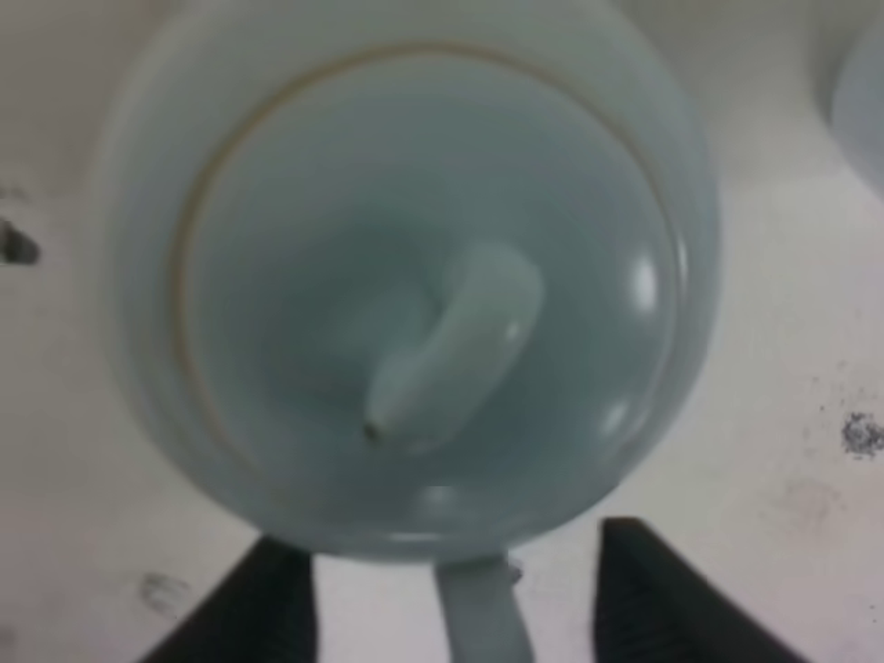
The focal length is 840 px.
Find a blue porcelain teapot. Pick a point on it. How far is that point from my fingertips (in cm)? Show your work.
Where the fingertips would meet: at (473, 541), depth ≈ 12.4 cm
Blue porcelain teapot: at (416, 276), depth ≈ 7.2 cm
Forward = object depth - fingertip depth = 7.2 - 12.4 = -5.2 cm
Right of the fingertips ≈ -0.6 cm
Down from the fingertips ≈ -3.5 cm
Distance = √(forward² + right² + down²) = √((-5.2)² + (-0.6)² + (-3.5)²) = 6.3 cm
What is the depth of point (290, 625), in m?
0.089
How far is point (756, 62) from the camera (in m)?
0.147
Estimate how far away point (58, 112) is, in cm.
13.5
